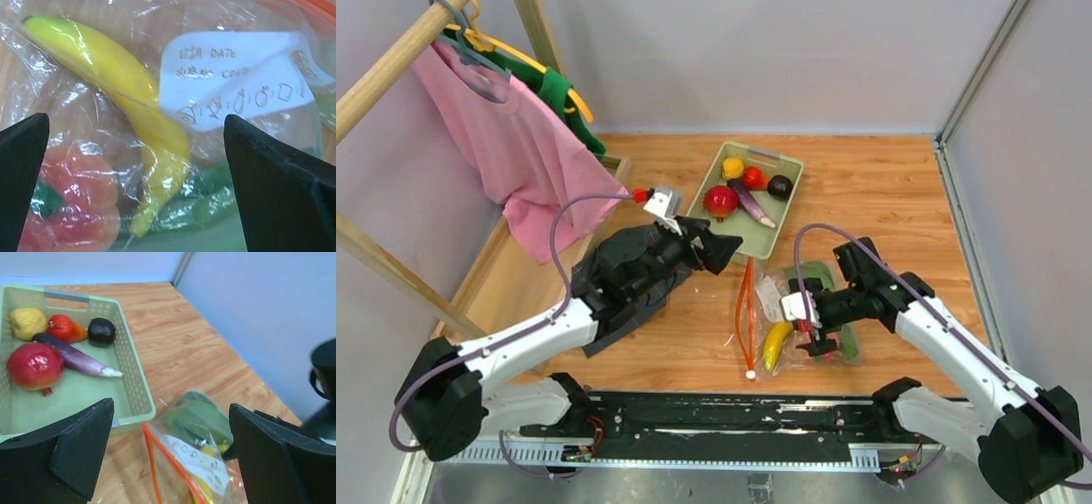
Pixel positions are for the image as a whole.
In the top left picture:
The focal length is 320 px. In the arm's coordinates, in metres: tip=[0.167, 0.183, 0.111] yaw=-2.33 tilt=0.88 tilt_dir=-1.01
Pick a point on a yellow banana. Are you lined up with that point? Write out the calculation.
Yellow banana: at (111, 75)
Spot straight below the gripper: (102, 104)
Error right in the image ≈ 0.000 m
Error up in the image ≈ 0.022 m
Image right, in the arm's axes = (cos(yaw), sin(yaw)) = (cos(-2.33), sin(-2.33)) = (-0.688, -0.725)
Image up, in the arm's axes = (-sin(yaw), cos(yaw)) = (0.725, -0.688)
Move = error right * image right + error up * image up = 0.000 * (-0.688, -0.725) + 0.022 * (0.725, -0.688) = (0.016, -0.015) m
New position = tip + move = (0.167, 0.183) + (0.016, -0.015) = (0.183, 0.168) m
Length of the move = sqrt(0.016^2 + (-0.015)^2) = 0.022 m
Lined up (within 0.02 m)? 0.022 >= 0.02, so no
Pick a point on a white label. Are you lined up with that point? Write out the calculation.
White label: at (236, 79)
Spot straight below the gripper: (102, 104)
Error right in the image ≈ 0.056 m
Error up in the image ≈ 0.020 m
Image right, in the arm's axes = (cos(yaw), sin(yaw)) = (cos(-2.33), sin(-2.33)) = (-0.688, -0.725)
Image up, in the arm's axes = (-sin(yaw), cos(yaw)) = (0.725, -0.688)
Move = error right * image right + error up * image up = 0.056 * (-0.688, -0.725) + 0.020 * (0.725, -0.688) = (-0.024, -0.054) m
New position = tip + move = (0.167, 0.183) + (-0.024, -0.054) = (0.143, 0.129) m
Length of the move = sqrt((-0.024)^2 + (-0.054)^2) = 0.059 m
Lined up (within 0.02 m)? 0.059 >= 0.02, so no
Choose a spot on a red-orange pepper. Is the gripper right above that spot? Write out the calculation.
Red-orange pepper: at (65, 222)
Spot straight below the gripper: (102, 104)
Error right in the image ≈ -0.030 m
Error up in the image ≈ -0.059 m
Image right, in the arm's axes = (cos(yaw), sin(yaw)) = (cos(-2.33), sin(-2.33)) = (-0.688, -0.725)
Image up, in the arm's axes = (-sin(yaw), cos(yaw)) = (0.725, -0.688)
Move = error right * image right + error up * image up = -0.030 * (-0.688, -0.725) + (-0.059) * (0.725, -0.688) = (-0.022, 0.062) m
New position = tip + move = (0.167, 0.183) + (-0.022, 0.062) = (0.145, 0.245) m
Length of the move = sqrt((-0.022)^2 + 0.062^2) = 0.066 m
Lined up (within 0.02 m)? 0.066 >= 0.02, so no
